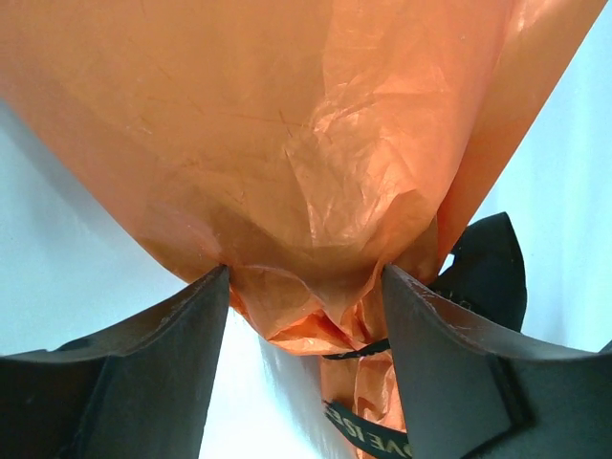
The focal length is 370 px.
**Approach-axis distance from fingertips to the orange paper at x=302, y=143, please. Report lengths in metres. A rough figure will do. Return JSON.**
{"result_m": 0.01}

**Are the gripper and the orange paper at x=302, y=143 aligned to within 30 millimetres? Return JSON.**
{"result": false}

